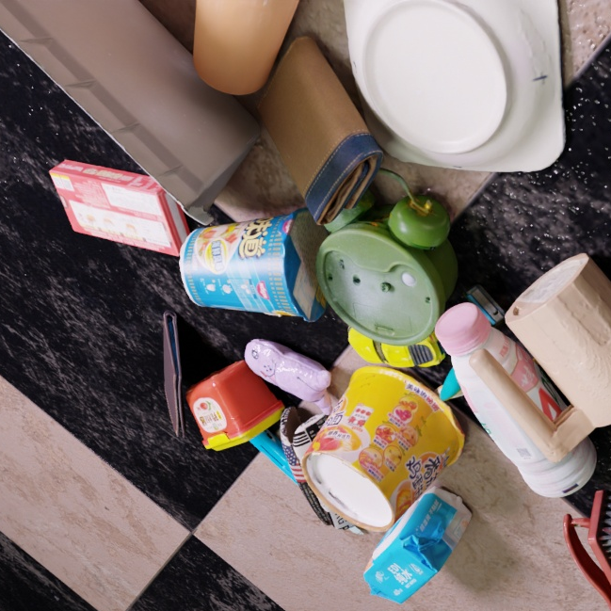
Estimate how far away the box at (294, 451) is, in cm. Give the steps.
Edges: (296, 407), (332, 525)
Actual size across the line of sight ≈ 14.1 cm
Apparent size = √((332 − 296)² + (525 − 407)²) = 123 px
Focal length ≈ 860 px
Depth = focal length × actual size / apparent size = 860 × 14.1 / 123 = 98.6 cm
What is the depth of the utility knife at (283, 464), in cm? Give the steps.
Edges: (259, 433), (353, 533)
Actual size across the line of sight ≈ 16.7 cm
Apparent size = √((353 − 259)² + (533 − 433)²) = 137 px
Depth = focal length × actual size / apparent size = 860 × 16.7 / 137 = 104.8 cm
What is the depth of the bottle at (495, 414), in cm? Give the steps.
Edges: (436, 322), (590, 478)
Actual size across the line of sight ≈ 18.1 cm
Apparent size = √((590 − 436)² + (478 − 322)²) = 219 px
Depth = focal length × actual size / apparent size = 860 × 18.1 / 219 = 71.1 cm
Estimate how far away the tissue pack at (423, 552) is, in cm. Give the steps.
Edges: (460, 497), (373, 595)
Actual size across the line of sight ≈ 14.3 cm
Apparent size = √((460 − 373)² + (595 − 497)²) = 131 px
Depth = focal length × actual size / apparent size = 860 × 14.3 / 131 = 93.9 cm
